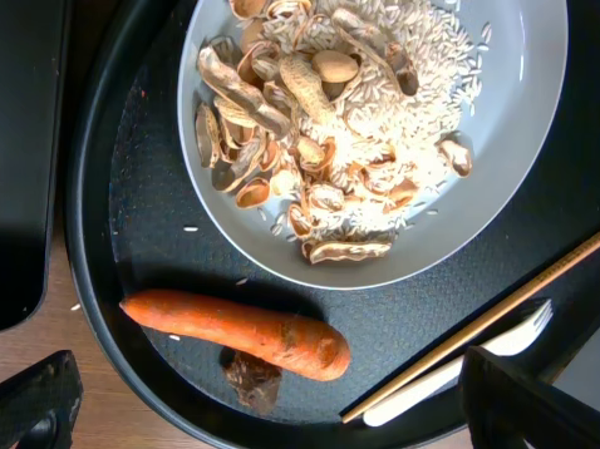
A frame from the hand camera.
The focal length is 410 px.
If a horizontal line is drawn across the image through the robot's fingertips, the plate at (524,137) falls above it.
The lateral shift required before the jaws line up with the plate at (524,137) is 0.132 meters right.
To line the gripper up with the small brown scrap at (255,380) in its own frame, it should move 0.010 meters left and 0.109 meters down.
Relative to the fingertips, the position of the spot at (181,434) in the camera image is lower.
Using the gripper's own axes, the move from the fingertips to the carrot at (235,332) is 0.019 meters left, 0.071 meters down and 0.095 meters forward.
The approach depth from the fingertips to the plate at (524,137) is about 0.140 meters.
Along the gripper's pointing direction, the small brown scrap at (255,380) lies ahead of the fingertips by 0.100 meters.
